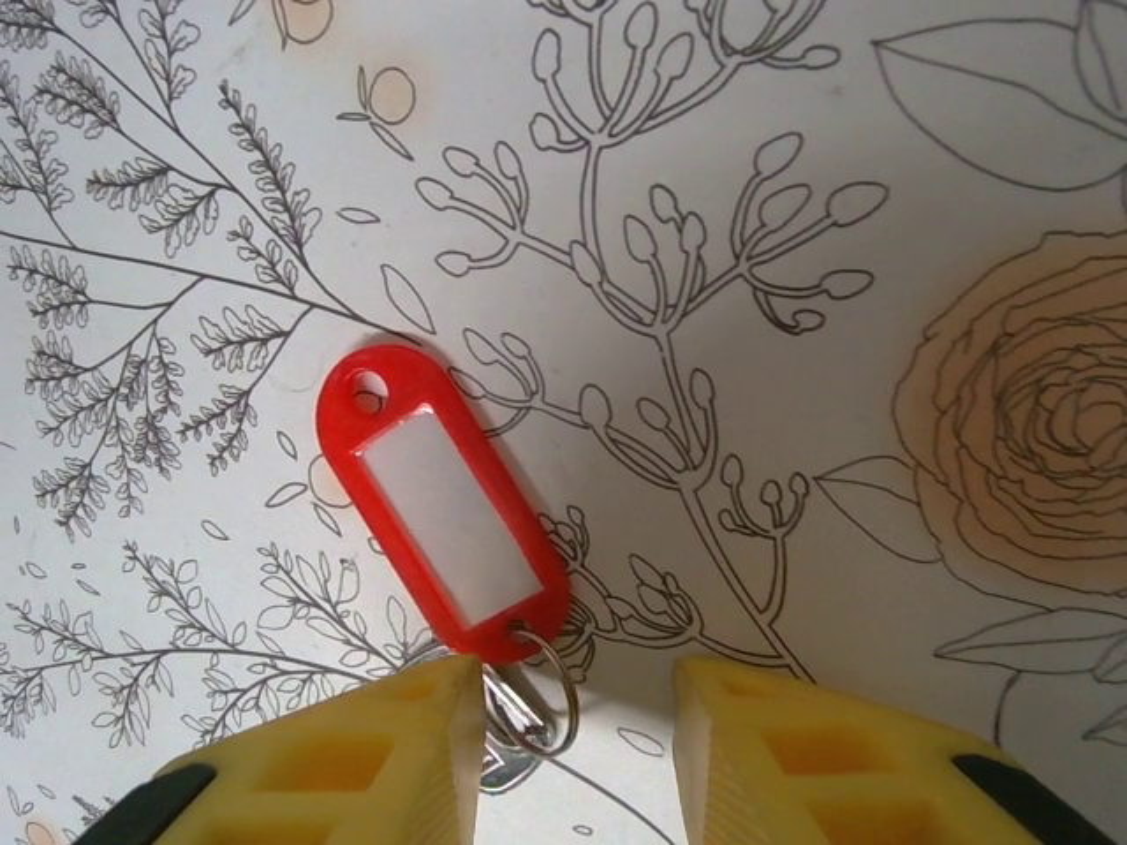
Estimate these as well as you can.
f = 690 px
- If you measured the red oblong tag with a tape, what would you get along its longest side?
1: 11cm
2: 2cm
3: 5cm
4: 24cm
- 3: 5cm
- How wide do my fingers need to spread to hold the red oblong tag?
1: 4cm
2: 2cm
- 2: 2cm
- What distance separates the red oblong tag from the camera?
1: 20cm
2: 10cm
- 2: 10cm
